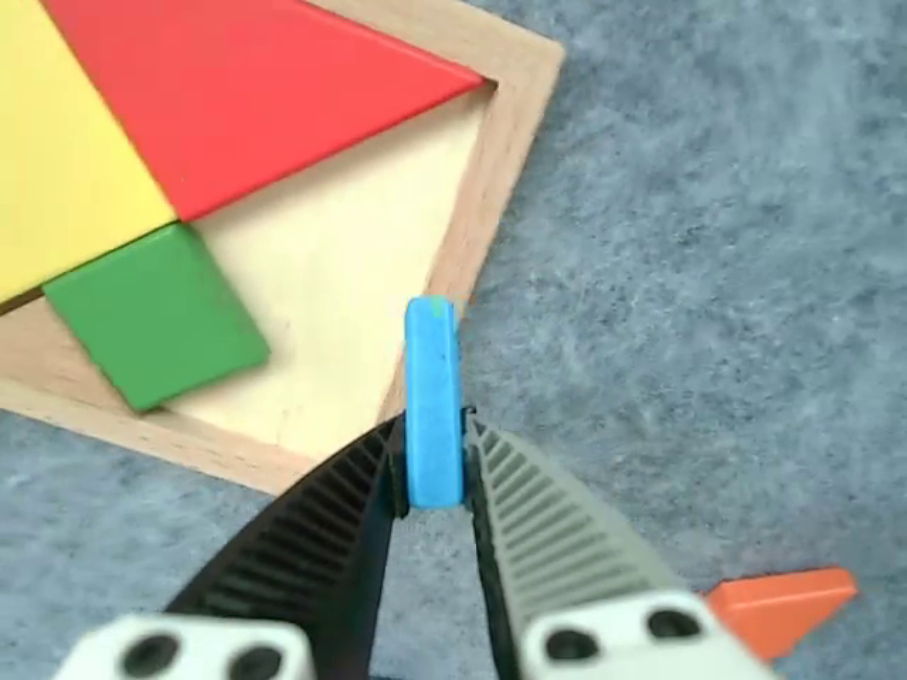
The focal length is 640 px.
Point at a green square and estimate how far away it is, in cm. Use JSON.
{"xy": [156, 315], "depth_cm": 14.2}
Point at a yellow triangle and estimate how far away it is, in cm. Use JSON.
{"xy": [64, 170], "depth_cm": 13.2}
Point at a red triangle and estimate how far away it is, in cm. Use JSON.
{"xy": [255, 92], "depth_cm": 12.4}
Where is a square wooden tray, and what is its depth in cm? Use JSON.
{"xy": [492, 177], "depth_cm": 13.0}
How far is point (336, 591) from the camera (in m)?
0.085
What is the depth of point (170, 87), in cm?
12.5
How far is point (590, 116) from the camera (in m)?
0.132
